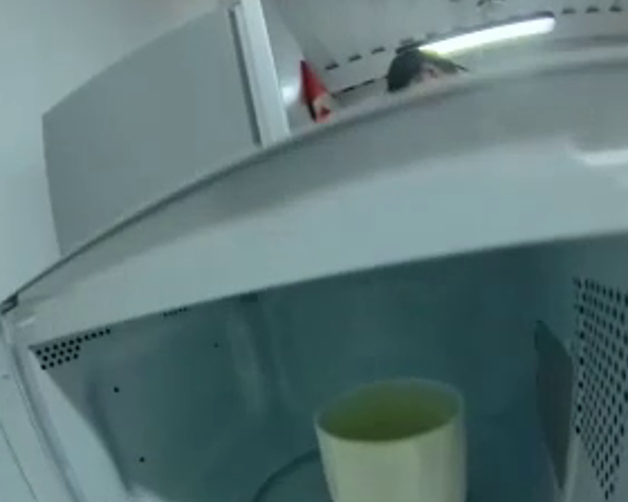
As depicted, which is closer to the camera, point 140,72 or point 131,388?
point 131,388

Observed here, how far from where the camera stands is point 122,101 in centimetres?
61.0

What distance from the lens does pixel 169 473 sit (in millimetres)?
228

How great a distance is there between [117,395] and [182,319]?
101 millimetres

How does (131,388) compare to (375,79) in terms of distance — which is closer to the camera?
(131,388)

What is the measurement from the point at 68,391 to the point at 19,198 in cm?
75.5

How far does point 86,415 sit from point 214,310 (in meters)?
0.179

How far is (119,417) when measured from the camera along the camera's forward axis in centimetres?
20.9

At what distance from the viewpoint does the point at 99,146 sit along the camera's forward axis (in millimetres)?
618

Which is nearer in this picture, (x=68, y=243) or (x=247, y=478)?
(x=247, y=478)

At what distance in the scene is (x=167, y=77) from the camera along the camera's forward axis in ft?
1.933

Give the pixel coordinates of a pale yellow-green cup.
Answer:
[393, 476]

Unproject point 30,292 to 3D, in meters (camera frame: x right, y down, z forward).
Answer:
(-0.157, 0.013, 0.157)

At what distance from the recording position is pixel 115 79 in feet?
2.028

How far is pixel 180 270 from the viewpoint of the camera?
105mm

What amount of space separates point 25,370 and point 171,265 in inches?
6.36

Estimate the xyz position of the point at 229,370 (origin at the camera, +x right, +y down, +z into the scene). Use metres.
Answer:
(-0.094, 0.129, 0.350)

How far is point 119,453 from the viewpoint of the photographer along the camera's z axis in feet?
0.644
